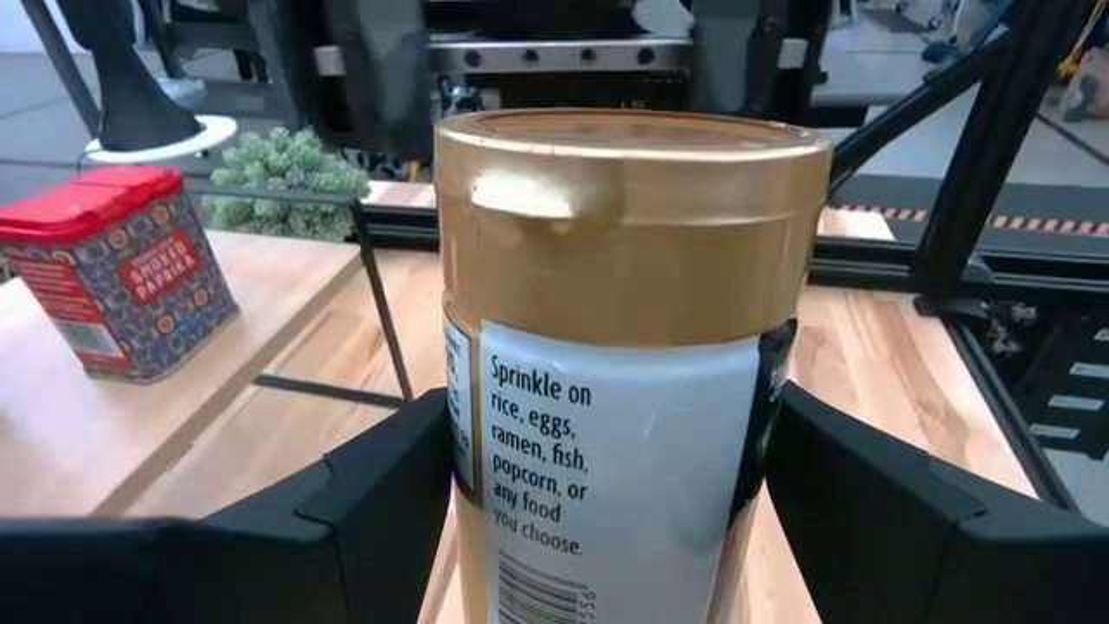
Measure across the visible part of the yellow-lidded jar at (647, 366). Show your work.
True span ≈ 4.8 cm
Edge pixels: (447, 366), (784, 366)
Apparent span = 784 - 447 = 337 px
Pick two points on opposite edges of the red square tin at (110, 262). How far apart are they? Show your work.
True span ≈ 9.3 cm
Edge pixels: (75, 180), (160, 377)
Apparent span = sqrt((160 - 75)^2 + (377 - 180)^2) = 215 px
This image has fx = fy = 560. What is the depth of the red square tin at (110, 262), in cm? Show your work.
Distance = focal length * true span / apparent span = 560 * 9.3 / 215 = 24.2 cm
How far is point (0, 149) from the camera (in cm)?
294.7
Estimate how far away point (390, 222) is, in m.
0.679
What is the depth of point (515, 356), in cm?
7.2
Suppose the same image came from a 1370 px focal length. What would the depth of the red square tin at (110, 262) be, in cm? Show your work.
Distance = focal length * true span / apparent span = 1370 * 9.3 / 215 = 59.3 cm
